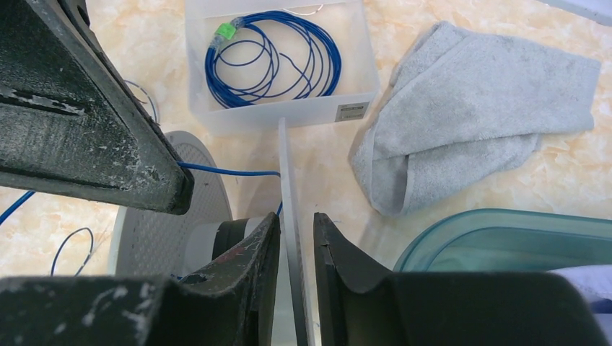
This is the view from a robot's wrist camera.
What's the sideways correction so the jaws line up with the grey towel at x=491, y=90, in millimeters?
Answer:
180 millimeters to the right
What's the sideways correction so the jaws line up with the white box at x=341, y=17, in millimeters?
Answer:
45 millimeters to the right
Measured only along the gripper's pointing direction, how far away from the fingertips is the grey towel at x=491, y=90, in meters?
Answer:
0.169 meters
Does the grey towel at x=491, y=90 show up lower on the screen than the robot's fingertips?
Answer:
no
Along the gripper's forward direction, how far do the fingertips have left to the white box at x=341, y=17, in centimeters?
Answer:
28.9 centimeters
